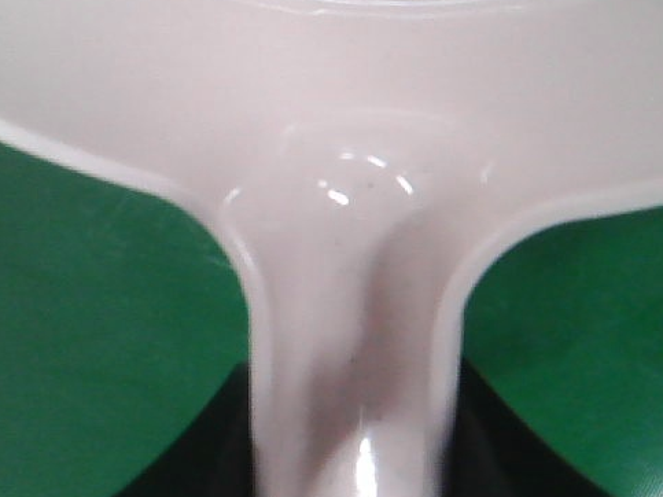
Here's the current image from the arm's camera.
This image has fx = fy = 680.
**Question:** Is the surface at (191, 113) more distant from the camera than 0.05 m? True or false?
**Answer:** True

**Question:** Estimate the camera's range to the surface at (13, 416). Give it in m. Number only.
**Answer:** 0.245

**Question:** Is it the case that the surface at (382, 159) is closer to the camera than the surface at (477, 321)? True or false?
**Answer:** True

